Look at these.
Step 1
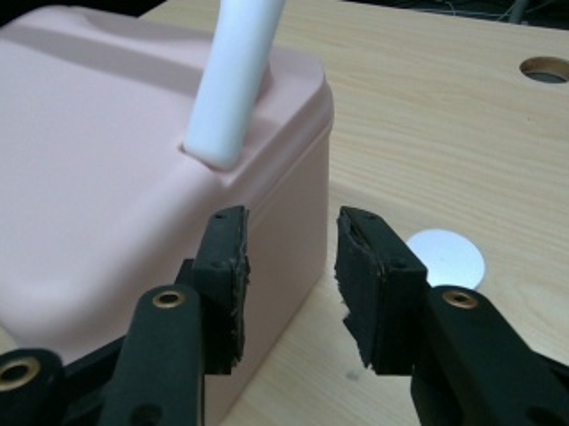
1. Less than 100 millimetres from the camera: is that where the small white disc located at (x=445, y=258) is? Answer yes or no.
no
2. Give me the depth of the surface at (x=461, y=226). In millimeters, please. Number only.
286
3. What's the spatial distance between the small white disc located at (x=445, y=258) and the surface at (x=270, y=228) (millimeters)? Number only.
97
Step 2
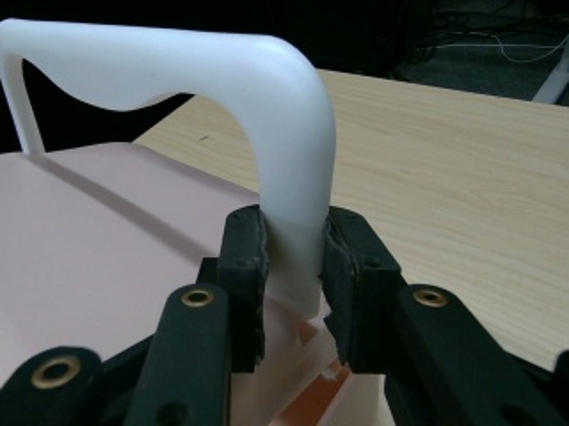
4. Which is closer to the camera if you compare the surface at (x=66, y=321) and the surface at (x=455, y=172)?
surface at (x=66, y=321)
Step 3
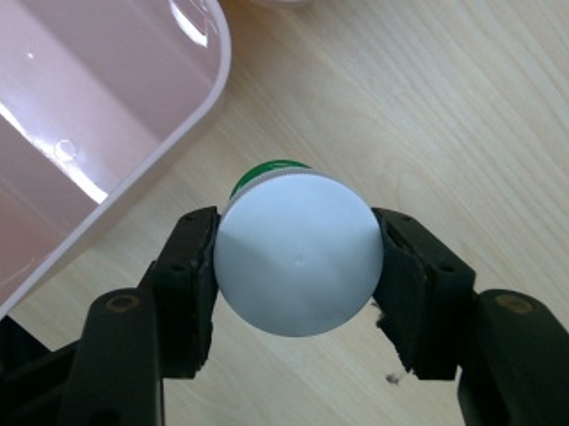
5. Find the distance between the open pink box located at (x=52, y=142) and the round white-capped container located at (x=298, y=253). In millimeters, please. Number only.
214
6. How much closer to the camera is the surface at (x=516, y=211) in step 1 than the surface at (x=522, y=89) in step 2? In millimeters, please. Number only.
1228
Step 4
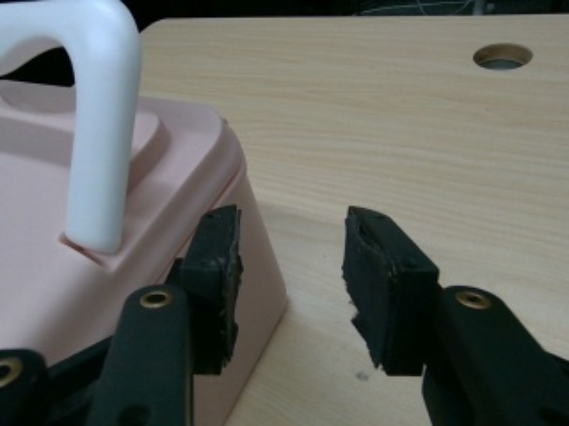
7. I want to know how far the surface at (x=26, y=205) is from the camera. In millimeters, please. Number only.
140
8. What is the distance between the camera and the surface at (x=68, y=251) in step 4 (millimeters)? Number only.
121
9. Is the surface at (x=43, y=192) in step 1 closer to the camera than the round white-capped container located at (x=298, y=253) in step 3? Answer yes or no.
no
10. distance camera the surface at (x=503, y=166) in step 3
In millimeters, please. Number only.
270
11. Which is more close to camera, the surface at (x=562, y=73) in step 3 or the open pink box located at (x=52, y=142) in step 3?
open pink box located at (x=52, y=142) in step 3
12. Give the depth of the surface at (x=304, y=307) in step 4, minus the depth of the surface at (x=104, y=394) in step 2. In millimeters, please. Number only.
197
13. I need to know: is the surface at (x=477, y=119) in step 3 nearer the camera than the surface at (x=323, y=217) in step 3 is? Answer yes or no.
no
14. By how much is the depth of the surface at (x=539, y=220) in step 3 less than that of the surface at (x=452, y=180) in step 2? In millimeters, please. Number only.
122
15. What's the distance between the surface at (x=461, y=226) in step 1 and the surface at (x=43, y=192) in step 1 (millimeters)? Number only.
263
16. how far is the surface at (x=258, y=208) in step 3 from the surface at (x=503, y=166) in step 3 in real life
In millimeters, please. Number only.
246
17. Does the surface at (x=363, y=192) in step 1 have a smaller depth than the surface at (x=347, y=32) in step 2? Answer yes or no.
yes
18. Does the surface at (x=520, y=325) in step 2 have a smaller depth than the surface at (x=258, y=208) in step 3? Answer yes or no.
no
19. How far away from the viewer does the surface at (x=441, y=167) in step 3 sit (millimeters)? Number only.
265
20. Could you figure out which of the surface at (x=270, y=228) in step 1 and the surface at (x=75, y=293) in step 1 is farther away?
surface at (x=270, y=228) in step 1
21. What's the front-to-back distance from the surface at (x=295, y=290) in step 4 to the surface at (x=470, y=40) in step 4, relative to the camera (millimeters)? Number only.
153
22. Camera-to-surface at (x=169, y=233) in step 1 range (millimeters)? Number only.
118
